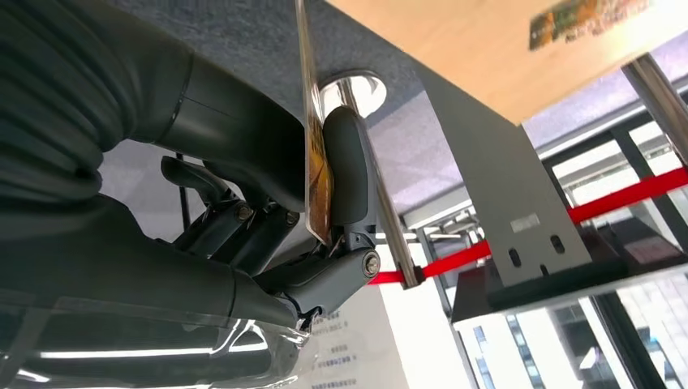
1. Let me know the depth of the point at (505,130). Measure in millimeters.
983 mm
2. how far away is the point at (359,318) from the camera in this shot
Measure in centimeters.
320.8 cm
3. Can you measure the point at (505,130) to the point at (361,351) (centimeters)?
267.8 cm
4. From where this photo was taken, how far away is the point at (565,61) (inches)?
16.5 in
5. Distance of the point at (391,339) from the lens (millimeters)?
2966 mm
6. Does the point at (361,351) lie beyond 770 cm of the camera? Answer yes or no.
No
